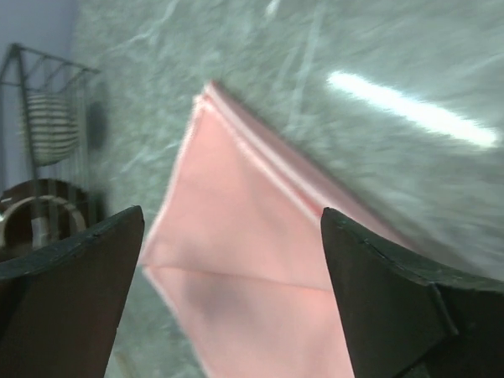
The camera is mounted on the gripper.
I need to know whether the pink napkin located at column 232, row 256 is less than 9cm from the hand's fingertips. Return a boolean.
false
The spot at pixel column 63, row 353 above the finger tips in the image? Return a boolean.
false
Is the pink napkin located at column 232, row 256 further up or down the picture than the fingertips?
down
